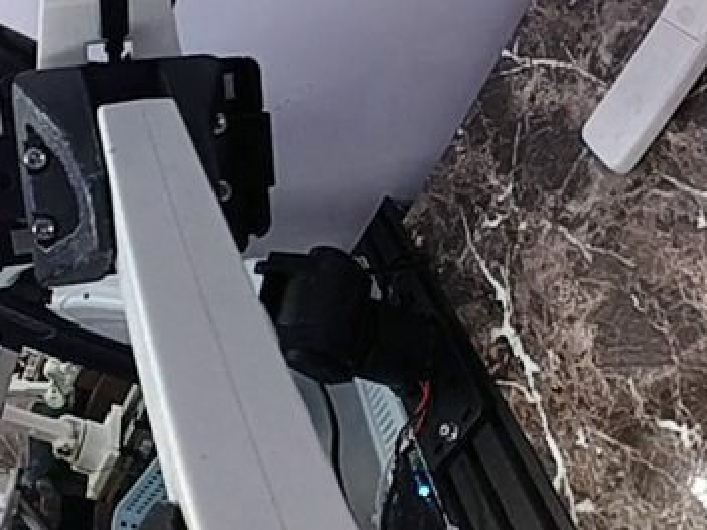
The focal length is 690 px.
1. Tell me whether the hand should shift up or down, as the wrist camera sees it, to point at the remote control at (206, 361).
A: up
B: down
A
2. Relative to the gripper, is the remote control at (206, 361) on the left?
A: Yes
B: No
A
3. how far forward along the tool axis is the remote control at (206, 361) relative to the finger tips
8 mm
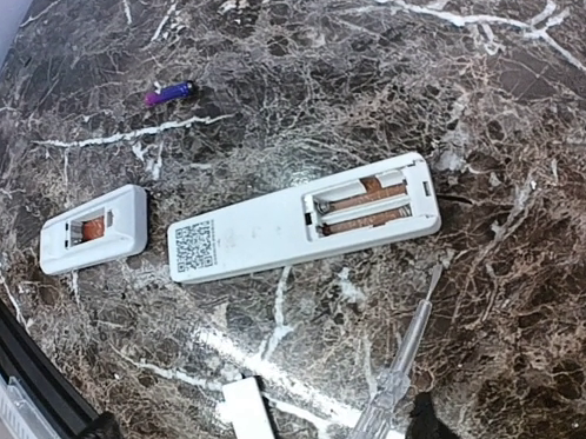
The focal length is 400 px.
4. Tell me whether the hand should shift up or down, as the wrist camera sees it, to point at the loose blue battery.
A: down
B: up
B
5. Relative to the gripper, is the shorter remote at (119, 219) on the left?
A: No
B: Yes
B
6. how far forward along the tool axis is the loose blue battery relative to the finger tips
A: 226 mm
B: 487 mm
A
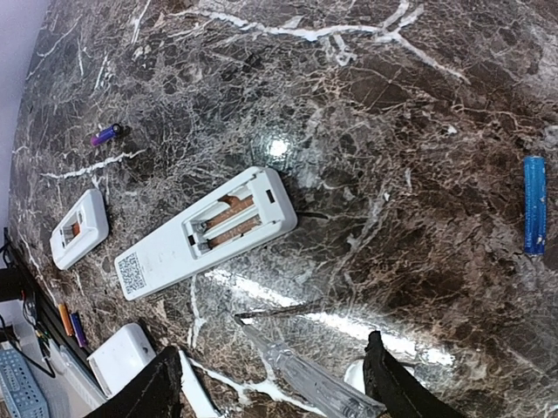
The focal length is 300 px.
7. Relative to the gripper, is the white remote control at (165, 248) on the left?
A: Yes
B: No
A
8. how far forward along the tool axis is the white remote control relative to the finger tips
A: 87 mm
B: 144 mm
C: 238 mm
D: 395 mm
A
